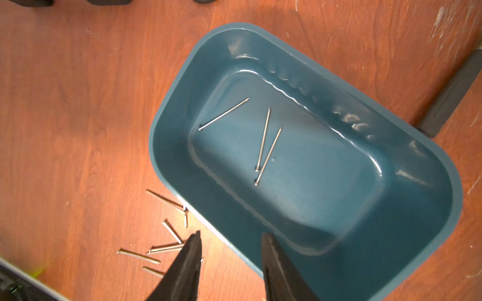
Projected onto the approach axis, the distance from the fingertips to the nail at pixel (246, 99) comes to 15 centimeters.
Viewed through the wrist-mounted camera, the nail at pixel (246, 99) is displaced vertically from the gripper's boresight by 5 centimeters up.
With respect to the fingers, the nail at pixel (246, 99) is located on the right.
